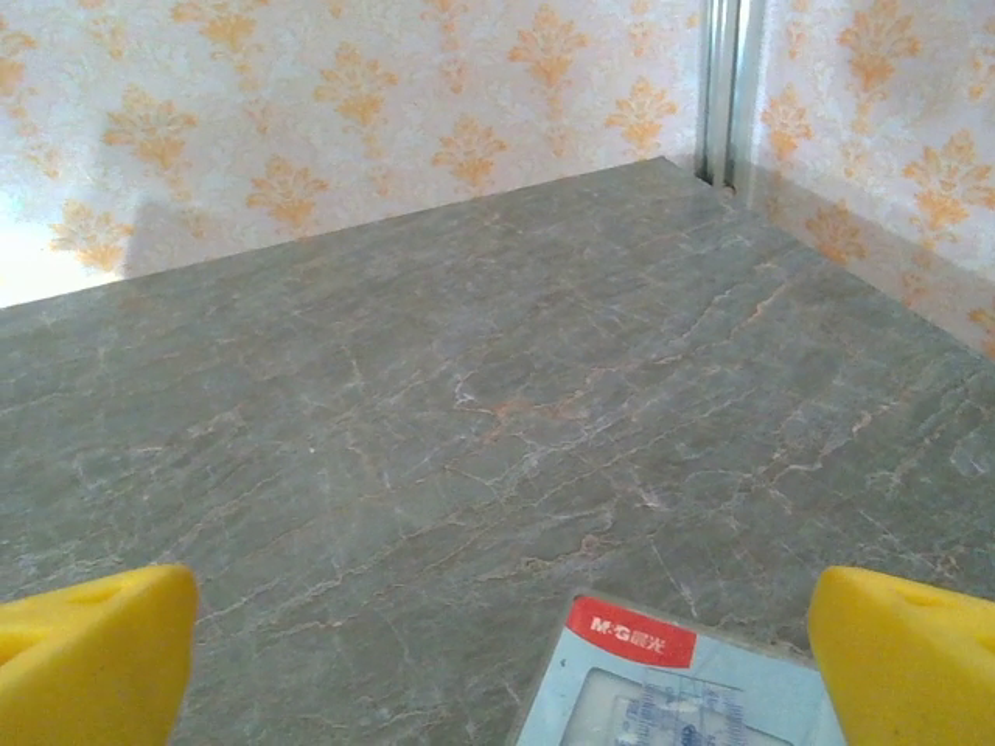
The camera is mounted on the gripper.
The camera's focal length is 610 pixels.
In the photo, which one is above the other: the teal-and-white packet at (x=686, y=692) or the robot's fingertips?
The robot's fingertips
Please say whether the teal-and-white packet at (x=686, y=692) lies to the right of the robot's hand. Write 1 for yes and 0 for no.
1
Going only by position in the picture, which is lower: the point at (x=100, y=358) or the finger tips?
The finger tips
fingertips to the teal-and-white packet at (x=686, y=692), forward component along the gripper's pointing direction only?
About 42 millimeters
